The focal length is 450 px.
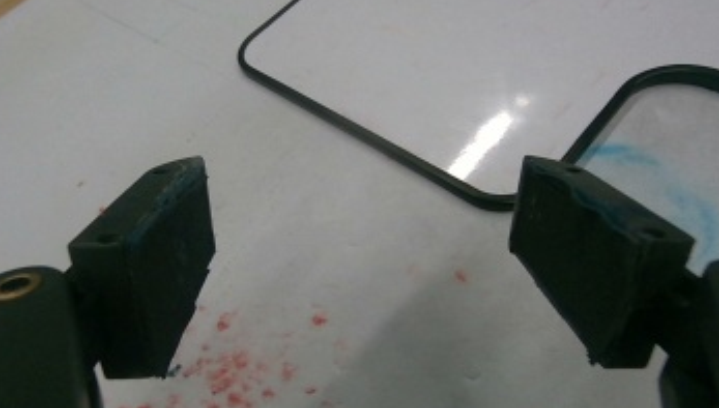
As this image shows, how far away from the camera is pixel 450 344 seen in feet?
0.42

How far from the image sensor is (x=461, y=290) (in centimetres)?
13.6

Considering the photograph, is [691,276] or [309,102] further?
[309,102]

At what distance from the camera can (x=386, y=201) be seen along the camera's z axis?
0.518ft

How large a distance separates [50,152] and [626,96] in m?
0.25

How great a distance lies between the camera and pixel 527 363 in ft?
0.40

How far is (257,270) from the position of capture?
0.15 m

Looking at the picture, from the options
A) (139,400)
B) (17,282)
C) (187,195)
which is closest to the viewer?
(17,282)

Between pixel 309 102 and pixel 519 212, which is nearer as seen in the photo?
pixel 519 212

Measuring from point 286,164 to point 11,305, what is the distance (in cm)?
12.0

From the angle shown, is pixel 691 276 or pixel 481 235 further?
pixel 481 235

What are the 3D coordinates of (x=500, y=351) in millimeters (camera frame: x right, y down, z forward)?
(39, 41, 124)

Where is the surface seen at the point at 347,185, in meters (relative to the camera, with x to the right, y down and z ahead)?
(-0.005, -0.007, 0.166)

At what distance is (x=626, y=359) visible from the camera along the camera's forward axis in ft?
0.27

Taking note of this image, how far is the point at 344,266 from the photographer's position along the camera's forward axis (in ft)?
0.48

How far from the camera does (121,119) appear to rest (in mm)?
216

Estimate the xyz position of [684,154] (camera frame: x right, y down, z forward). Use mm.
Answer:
(102, -16, 145)

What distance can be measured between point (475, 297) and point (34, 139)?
227 mm

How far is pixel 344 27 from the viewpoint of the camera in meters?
0.21

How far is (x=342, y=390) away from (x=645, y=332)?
79 millimetres

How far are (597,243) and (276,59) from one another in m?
0.17

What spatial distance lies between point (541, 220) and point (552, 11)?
0.417 ft

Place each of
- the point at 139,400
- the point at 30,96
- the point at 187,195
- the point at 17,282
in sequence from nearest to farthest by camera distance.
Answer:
the point at 17,282, the point at 187,195, the point at 139,400, the point at 30,96
